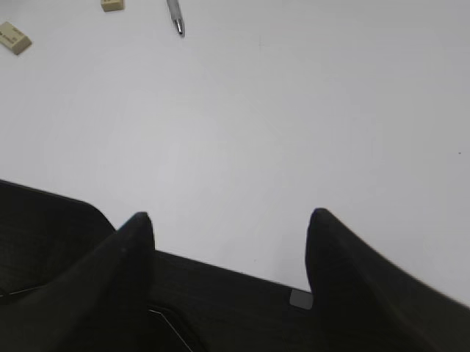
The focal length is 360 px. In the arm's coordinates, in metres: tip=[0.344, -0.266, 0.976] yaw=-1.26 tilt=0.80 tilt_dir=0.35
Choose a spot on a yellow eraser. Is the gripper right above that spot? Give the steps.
Yellow eraser: at (13, 39)
Spot straight below the gripper: (239, 276)
Offset right in the picture: about -0.226 m
Offset up in the picture: about 0.233 m
Picture right, in the arm's axes = (cos(yaw), sin(yaw)) = (cos(-1.26), sin(-1.26)) = (0.306, -0.952)
Picture up, in the arm's axes = (-sin(yaw), cos(yaw)) = (0.952, 0.306)
Move = offset right * picture right + offset up * picture up = -0.226 * (0.306, -0.952) + 0.233 * (0.952, 0.306) = (0.153, 0.286) m
Goal = tip + move = (0.344, -0.266) + (0.153, 0.286) = (0.497, 0.020) m
Distance to move = sqrt(0.153^2 + 0.286^2) = 0.324 m
Lined up (within 0.02 m)? 0.324 >= 0.02, so no
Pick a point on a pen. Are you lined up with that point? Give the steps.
Pen: at (180, 22)
Spot straight below the gripper: (239, 276)
Offset right in the picture: about -0.059 m
Offset up in the picture: about 0.259 m
Picture right, in the arm's axes = (cos(yaw), sin(yaw)) = (cos(-1.26), sin(-1.26)) = (0.306, -0.952)
Picture up, in the arm's axes = (-sin(yaw), cos(yaw)) = (0.952, 0.306)
Move = offset right * picture right + offset up * picture up = -0.059 * (0.306, -0.952) + 0.259 * (0.952, 0.306) = (0.229, 0.135) m
Goal = tip + move = (0.344, -0.266) + (0.229, 0.135) = (0.573, -0.131) m
Distance to move = sqrt(0.229^2 + 0.135^2) = 0.266 m
Lined up (within 0.02 m)? 0.266 >= 0.02, so no
